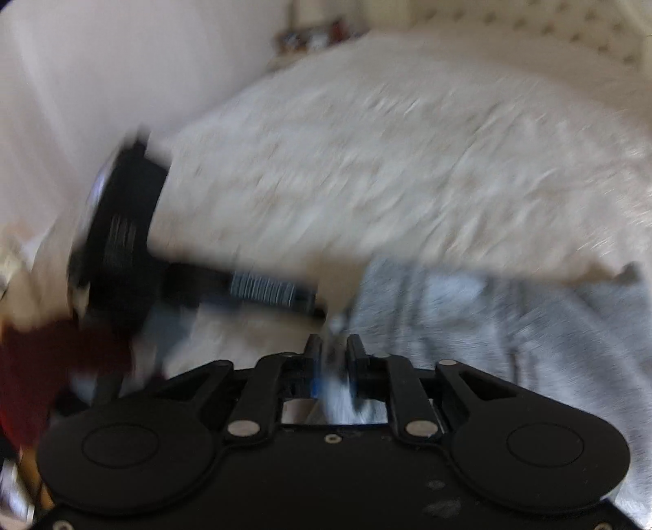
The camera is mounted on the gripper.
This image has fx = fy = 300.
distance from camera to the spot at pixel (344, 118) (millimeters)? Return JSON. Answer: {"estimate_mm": 554}
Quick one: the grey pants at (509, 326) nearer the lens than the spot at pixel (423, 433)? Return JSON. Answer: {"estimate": false}
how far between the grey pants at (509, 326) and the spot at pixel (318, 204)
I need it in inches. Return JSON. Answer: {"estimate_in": 10.9}
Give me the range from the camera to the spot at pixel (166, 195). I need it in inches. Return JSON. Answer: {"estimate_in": 19.9}
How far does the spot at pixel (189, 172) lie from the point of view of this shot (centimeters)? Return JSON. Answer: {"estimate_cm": 53.9}
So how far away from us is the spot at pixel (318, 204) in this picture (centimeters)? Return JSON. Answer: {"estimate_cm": 40.0}
